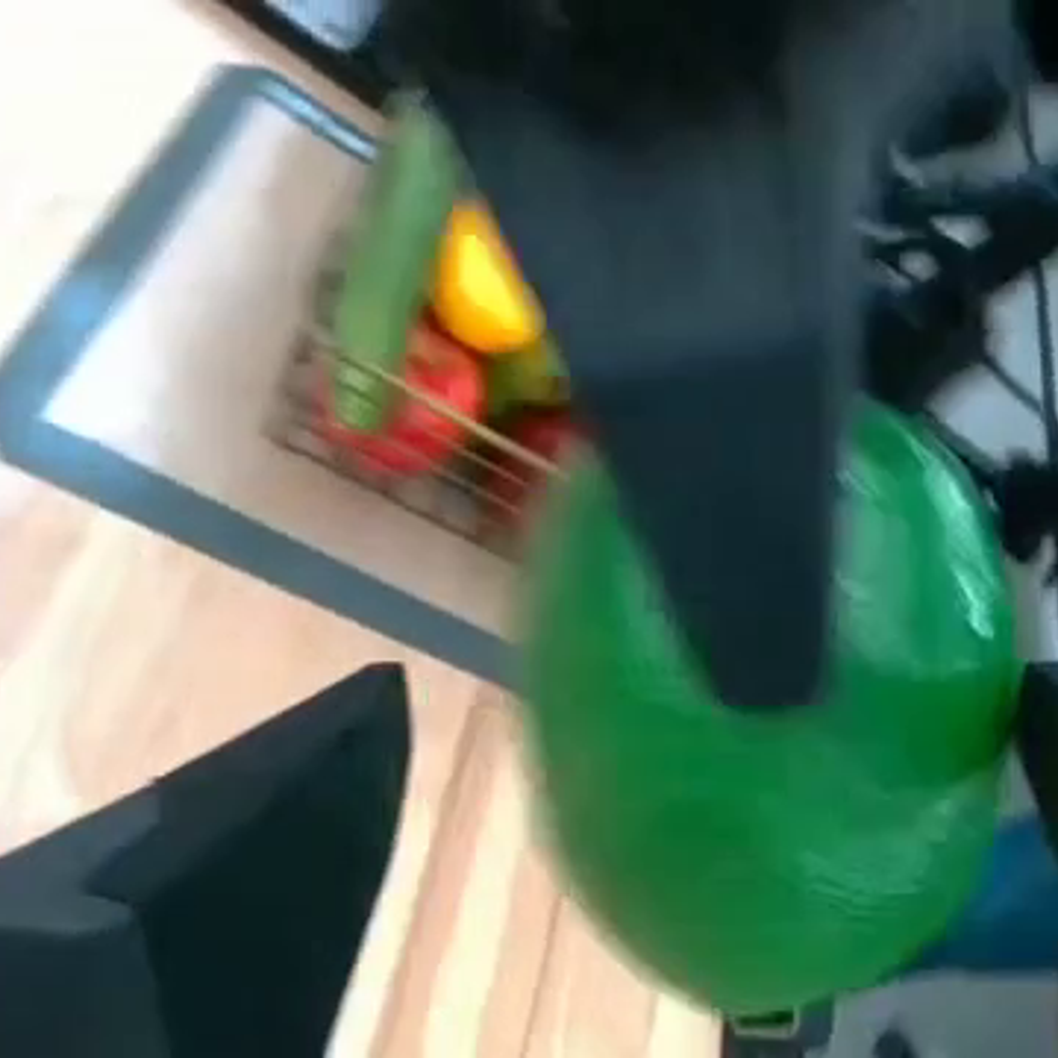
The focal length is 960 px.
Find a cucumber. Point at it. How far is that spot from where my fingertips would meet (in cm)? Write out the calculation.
Where the fingertips would meet: pixel (713, 704), depth: about 11.0 cm
Cucumber: pixel (418, 174), depth: about 40.7 cm
Ahead = object depth - fingertip depth = 40.7 - 11.0 = 29.7 cm
Right of the fingertips: about -9.8 cm
Down from the fingertips: about -17.5 cm
Straight-line distance = sqrt(ahead^2 + right^2 + down^2) = sqrt(29.7^2 + (-9.8)^2 + (-17.5)^2) = 35.8 cm
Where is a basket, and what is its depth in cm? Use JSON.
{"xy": [471, 495], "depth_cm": 51.3}
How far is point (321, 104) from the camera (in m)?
0.559
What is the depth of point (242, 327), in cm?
47.4
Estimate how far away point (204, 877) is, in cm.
6.5
